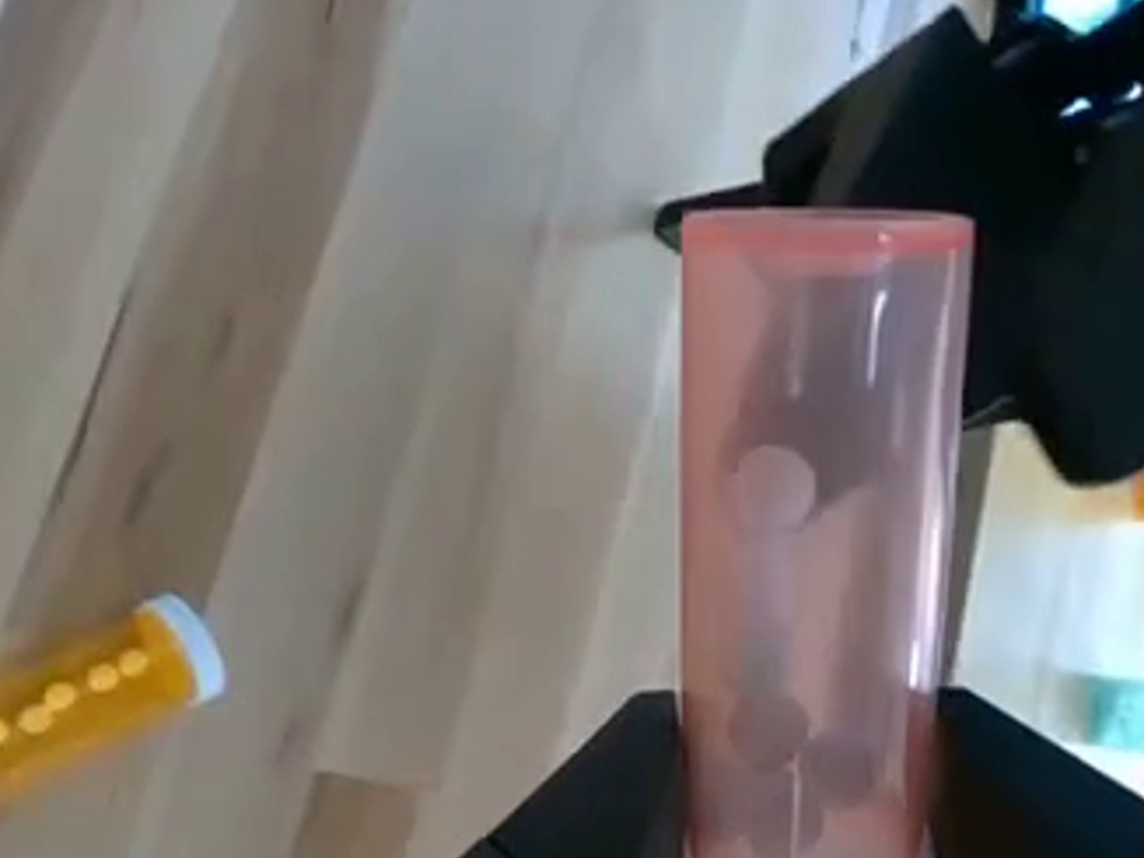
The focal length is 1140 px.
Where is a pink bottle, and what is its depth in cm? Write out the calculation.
Location: (816, 544)
Endpoints: (680, 607), (942, 607)
Size in the image = 942 - 680 = 262 px
Actual size ≈ 2.3 cm
Distance from the camera = focal length × actual size / size in the image = 1140 × 2.3 / 262 = 10.0 cm
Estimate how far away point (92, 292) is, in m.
0.263
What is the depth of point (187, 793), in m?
0.283
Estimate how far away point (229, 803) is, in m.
0.292
